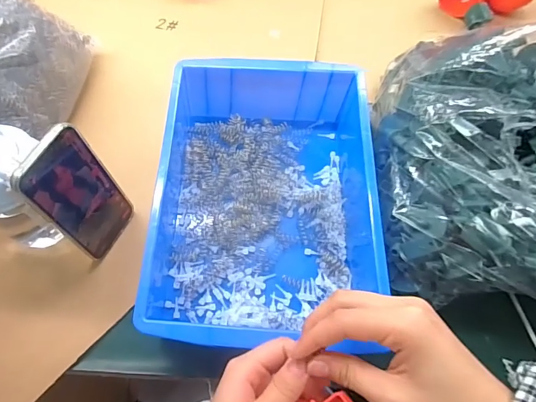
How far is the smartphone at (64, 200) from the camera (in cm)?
37.8
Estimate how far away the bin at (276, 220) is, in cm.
40.1
